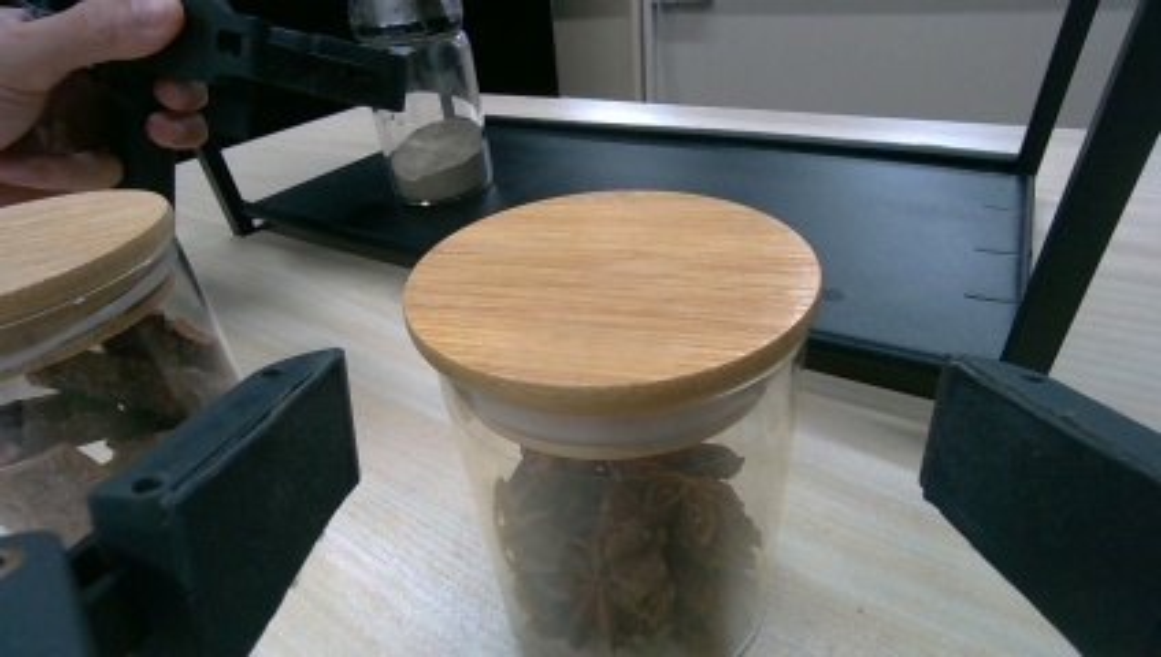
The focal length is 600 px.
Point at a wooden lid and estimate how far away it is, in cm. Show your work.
Location: (611, 302)
Edge pixels: (403, 303), (814, 303)
Size in pixels = 814 − 403 = 411 px
True size ≈ 6.2 cm
Depth = focal length × true size ÷ size in pixels = 600 × 6.2 ÷ 411 = 9.1 cm
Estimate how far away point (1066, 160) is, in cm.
33.5
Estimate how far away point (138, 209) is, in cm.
13.7
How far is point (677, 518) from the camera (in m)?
0.092
